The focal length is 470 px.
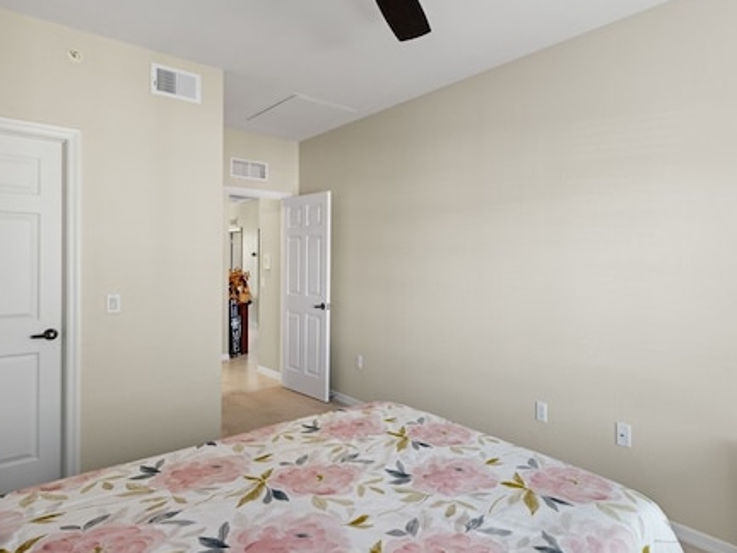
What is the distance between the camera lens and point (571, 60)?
2.62 meters

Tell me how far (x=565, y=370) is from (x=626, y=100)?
61.4 inches

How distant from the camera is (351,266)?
4.51 metres

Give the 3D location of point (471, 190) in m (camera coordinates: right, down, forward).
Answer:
(0.75, -0.61, 3.29)

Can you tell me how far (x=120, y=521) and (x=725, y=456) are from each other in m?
2.42

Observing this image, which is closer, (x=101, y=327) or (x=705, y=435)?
(x=705, y=435)

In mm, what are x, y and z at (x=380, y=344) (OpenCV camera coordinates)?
(128, 595, 4162)

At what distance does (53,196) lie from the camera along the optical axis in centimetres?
291

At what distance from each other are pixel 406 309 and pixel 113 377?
6.70 ft

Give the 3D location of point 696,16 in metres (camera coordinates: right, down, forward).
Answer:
(1.59, -1.26, 2.08)

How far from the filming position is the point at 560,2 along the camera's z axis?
2256 mm

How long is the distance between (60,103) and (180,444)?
2.18m

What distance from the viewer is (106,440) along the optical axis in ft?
9.94

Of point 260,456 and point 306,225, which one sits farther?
point 306,225

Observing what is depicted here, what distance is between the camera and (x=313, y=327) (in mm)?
4795

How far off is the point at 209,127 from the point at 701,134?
2974 mm

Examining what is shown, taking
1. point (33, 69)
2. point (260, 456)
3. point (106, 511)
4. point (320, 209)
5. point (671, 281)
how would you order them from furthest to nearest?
1. point (320, 209)
2. point (33, 69)
3. point (671, 281)
4. point (260, 456)
5. point (106, 511)

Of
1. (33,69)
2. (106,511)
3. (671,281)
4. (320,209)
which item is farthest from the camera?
(320,209)

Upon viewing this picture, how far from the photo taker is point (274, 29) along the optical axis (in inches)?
108

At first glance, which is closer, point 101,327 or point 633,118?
point 633,118

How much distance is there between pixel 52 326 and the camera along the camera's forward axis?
116 inches

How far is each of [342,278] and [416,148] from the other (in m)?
1.49

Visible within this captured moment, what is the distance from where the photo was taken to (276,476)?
1.64 m
